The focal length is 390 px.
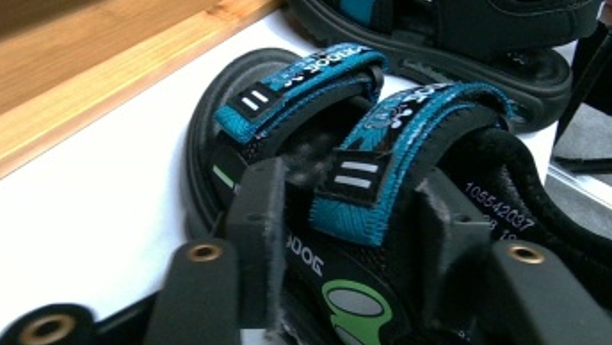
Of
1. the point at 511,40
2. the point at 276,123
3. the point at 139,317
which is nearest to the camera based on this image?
the point at 139,317

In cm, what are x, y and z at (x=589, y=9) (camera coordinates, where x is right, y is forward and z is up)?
(13.9, 18.5, 8.0)

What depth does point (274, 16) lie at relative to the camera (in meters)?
0.26

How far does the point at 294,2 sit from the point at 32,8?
144 mm

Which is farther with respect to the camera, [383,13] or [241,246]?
[383,13]

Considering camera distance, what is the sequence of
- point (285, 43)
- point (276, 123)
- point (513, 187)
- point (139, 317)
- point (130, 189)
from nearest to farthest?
point (139, 317) → point (513, 187) → point (276, 123) → point (130, 189) → point (285, 43)

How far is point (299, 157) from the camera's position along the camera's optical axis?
133 mm

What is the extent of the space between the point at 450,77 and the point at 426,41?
26mm

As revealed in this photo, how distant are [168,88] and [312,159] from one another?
4.15 inches

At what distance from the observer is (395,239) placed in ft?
0.28

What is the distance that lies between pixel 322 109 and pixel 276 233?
7.7 centimetres

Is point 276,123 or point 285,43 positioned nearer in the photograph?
point 276,123

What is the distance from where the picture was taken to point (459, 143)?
4.15 inches

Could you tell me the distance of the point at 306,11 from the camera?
23.1 centimetres

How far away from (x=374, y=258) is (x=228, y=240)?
34 mm

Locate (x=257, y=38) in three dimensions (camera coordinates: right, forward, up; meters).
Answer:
(-0.031, 0.240, 0.084)

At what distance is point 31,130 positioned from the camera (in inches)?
6.09

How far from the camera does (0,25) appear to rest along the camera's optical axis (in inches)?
7.57

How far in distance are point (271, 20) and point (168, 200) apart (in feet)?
0.50

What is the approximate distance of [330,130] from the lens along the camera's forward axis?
0.15 meters

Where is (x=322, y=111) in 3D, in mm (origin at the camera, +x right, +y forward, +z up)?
(7, 154, 25)

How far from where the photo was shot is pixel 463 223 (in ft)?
0.24

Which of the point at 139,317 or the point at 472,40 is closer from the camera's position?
the point at 139,317
